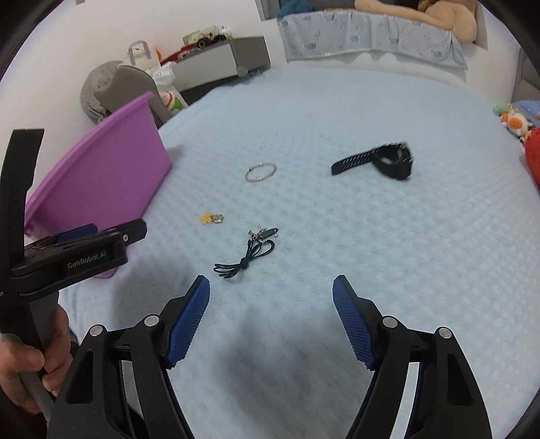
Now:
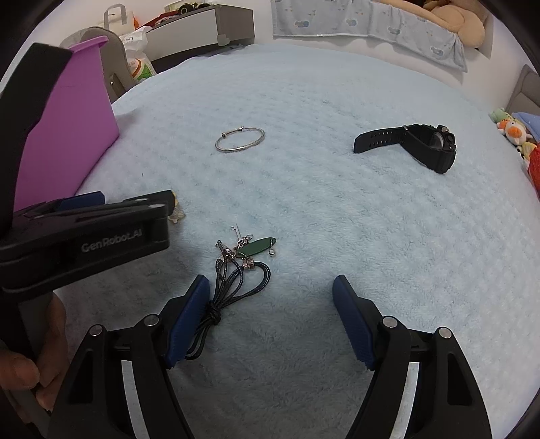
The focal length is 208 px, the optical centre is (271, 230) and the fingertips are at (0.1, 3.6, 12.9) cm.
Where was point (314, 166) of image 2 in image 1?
[305, 187]
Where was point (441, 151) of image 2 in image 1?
[395, 164]
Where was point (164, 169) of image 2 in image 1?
[214, 192]
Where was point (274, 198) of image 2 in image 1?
[279, 208]
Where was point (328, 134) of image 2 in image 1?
[316, 163]
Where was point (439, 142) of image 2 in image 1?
[398, 156]
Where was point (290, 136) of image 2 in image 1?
[292, 168]
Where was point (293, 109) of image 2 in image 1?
[296, 145]
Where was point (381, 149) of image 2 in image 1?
[354, 169]
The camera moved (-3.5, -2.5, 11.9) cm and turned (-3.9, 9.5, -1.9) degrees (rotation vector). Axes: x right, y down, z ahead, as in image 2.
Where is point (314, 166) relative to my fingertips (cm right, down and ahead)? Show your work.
In image 1: (305, 187)
Lens distortion: small
With the camera's turn undone = (305, 187) rotated by (3.9, -9.5, 1.9) degrees = (272, 173)
Parallax in x = 272 - 314 = -42 px
Pixels from centre = 272 - 271 = 1 px
Depth = (focal length · move right - pixels from centre · move ahead) / parallax = (208 · (-3.5) - 1 · 11.9) / (-42) = (-728 - 11.9) / (-42) = -739.9 / (-42) = 17.6 cm
Right of the camera ≈ 3.8 cm
Down from the camera ≈ -5.7 cm
Offset = (right, down, depth) - fingertips = (3.8, -5.7, 17.6) - (0.1, 3.6, 12.9) = (3.7, -9.3, 4.7) cm
Would the fingertips close on that exact spot? no
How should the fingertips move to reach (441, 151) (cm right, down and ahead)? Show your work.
In image 1: (395, 164)
Lens distortion: too large to triangulate
Depth by eye ≈ 14.6 cm
Right of the camera ≈ 17.4 cm
Down from the camera ≈ -8.1 cm
Offset = (right, down, depth) - fingertips = (17.4, -8.1, 14.6) - (0.1, 3.6, 12.9) = (17.3, -11.7, 1.7) cm
Would the fingertips close on that exact spot? no
